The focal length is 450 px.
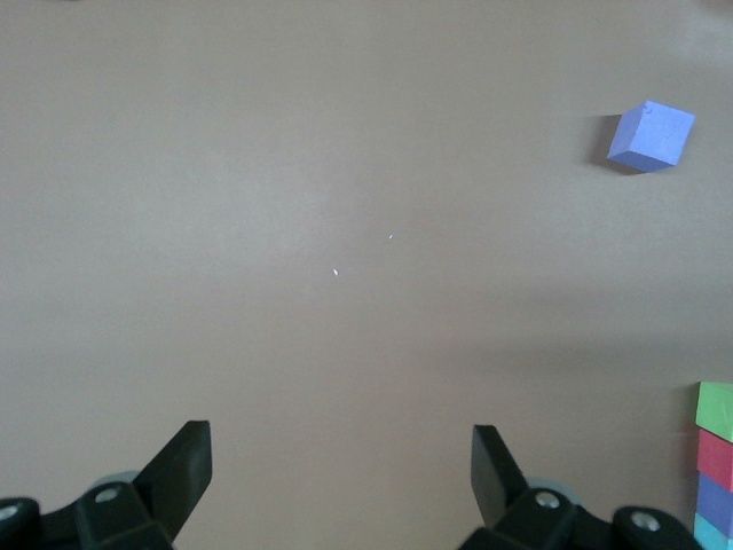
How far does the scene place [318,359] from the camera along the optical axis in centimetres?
62.3

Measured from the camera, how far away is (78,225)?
624mm

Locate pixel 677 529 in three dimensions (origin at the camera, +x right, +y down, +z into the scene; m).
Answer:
(0.066, 0.053, 0.094)

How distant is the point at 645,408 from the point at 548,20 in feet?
1.764

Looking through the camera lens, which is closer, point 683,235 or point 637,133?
point 637,133

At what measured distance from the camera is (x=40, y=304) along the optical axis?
0.635m

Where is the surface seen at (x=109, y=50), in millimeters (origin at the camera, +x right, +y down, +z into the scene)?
(-358, -314, 603)

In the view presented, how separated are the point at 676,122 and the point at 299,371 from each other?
56.9 centimetres

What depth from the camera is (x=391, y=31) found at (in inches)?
23.00

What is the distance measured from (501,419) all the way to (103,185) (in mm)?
646

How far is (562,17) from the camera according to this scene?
57.3 cm

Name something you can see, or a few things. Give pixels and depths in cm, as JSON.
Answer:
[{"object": "green block", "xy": [716, 406], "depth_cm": 57.0}]

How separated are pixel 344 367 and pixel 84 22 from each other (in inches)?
23.31

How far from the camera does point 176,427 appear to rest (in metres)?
0.640

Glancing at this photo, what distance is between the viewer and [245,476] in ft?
2.102

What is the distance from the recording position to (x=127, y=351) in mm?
635

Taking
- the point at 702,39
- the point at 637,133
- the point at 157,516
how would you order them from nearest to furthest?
the point at 157,516, the point at 637,133, the point at 702,39

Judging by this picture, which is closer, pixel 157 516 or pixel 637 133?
pixel 157 516
